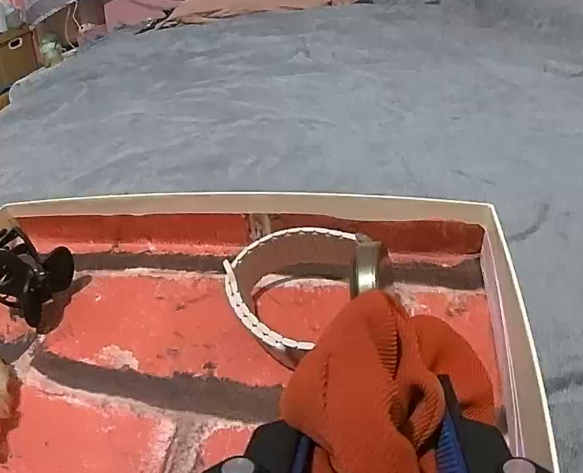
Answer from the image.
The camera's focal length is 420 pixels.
**Out of the point at (104, 231) and the point at (167, 183), which one is the farther away? Tell me briefly.**
The point at (167, 183), by depth.

**Out of the point at (356, 386) and the point at (78, 278), which one is the farther away? Tell me briefly.**
The point at (78, 278), by depth.

**Out of the point at (405, 298) and the point at (208, 67), which one is the farther away? Tell me briefly.**
The point at (208, 67), by depth.

**Find the distance between the point at (568, 335) and the camera. Measure in cm. Tell me briefly.**
About 15.5 cm from the camera.

**Next, the distance between the point at (568, 335) and the point at (405, 298). Measure in cm. Tell me briefly.**
approx 7.8 cm

